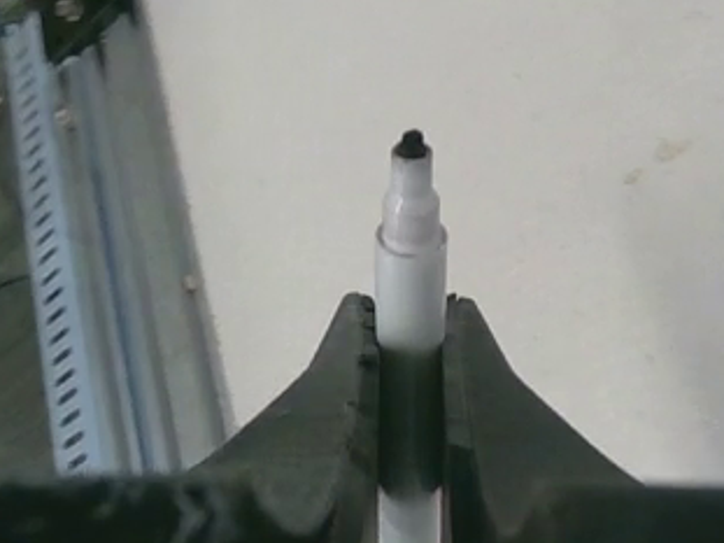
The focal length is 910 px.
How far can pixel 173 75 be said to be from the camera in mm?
429

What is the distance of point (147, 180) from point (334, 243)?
127 millimetres

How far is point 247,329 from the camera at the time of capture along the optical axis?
37.3cm

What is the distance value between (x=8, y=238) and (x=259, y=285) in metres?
0.22

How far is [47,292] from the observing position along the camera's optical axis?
477mm

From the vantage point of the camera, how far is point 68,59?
1.613 ft

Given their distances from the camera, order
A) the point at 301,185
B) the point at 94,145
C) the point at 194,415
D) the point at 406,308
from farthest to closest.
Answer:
the point at 94,145, the point at 194,415, the point at 301,185, the point at 406,308

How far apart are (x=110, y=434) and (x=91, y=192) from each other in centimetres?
12.2

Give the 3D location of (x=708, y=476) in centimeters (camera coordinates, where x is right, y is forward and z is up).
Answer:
(9.5, 24.6, -5.6)

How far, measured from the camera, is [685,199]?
259 millimetres

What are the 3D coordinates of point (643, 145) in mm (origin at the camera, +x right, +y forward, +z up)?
(86, 270, 38)

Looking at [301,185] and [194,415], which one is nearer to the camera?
[301,185]

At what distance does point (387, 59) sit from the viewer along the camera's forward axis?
342 mm

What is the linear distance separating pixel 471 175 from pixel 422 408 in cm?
20.0

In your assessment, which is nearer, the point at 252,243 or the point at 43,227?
the point at 252,243

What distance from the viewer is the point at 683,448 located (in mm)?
252

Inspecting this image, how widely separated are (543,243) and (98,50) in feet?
0.97

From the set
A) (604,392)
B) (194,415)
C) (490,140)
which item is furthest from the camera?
(194,415)

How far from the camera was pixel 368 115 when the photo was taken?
34.4 centimetres

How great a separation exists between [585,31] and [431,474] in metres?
0.20

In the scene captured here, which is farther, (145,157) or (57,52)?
(57,52)

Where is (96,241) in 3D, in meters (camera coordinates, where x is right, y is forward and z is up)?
(-0.129, 0.453, 0.015)

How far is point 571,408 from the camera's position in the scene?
0.28m
